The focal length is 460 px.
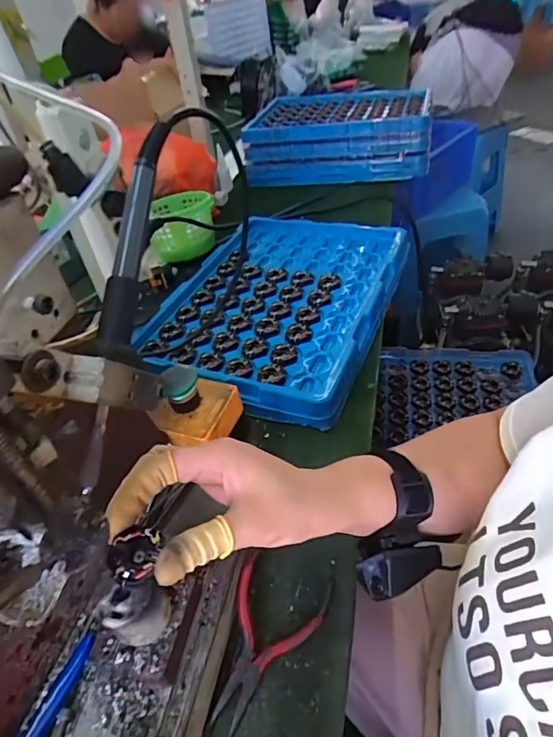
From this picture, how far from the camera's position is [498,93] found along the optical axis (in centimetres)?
194.1

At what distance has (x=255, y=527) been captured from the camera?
10.28 inches

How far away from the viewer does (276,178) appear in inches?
38.01

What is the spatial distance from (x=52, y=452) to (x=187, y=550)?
0.09m

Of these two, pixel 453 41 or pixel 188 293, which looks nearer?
pixel 188 293

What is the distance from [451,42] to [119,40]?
1453mm

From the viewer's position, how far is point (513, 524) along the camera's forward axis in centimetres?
28.6

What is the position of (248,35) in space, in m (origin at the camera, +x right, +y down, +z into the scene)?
(-0.109, -1.317, 1.814)

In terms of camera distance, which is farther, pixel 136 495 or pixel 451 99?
pixel 451 99

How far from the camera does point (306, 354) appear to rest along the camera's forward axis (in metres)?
0.53

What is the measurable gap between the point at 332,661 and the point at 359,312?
36.3 cm

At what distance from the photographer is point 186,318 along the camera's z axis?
0.61 meters

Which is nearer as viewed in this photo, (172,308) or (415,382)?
(172,308)

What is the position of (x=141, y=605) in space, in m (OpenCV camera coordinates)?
(-0.075, 0.131, 0.254)

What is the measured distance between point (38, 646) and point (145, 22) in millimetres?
2780

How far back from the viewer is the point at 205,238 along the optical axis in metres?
0.74

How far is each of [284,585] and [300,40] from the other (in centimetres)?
242.8

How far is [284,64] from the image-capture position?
4.727 feet

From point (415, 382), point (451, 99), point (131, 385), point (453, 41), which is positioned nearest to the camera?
point (131, 385)

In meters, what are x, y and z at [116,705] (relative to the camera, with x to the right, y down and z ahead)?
(-0.094, 0.199, 0.271)

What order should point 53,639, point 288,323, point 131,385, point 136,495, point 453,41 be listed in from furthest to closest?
point 453,41 > point 288,323 > point 53,639 > point 136,495 > point 131,385

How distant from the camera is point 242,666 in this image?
1.044ft

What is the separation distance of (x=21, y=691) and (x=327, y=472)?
0.752 feet
